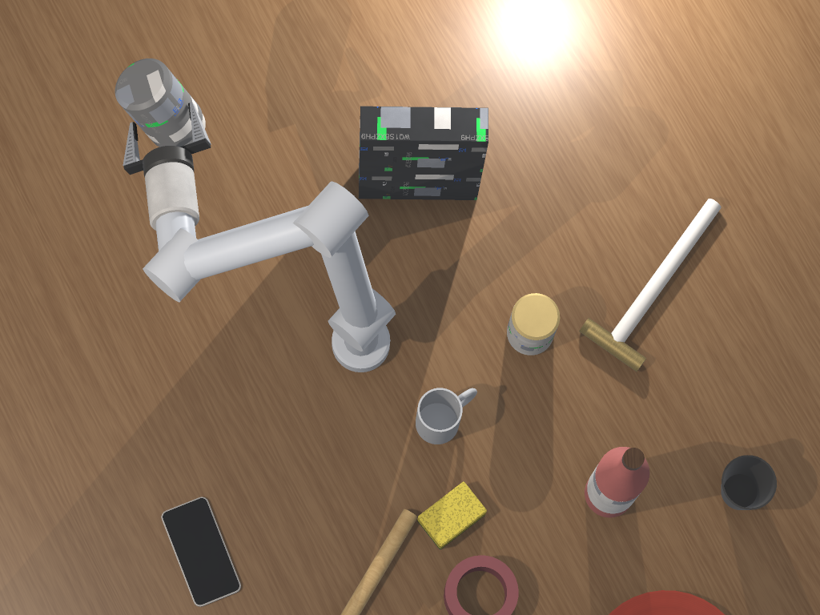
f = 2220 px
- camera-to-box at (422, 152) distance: 3.30 m
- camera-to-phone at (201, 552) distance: 3.38 m
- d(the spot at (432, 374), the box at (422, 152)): 0.37 m
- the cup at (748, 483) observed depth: 3.43 m
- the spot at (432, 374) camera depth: 3.46 m
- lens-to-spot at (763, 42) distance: 3.62 m
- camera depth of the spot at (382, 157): 3.33 m
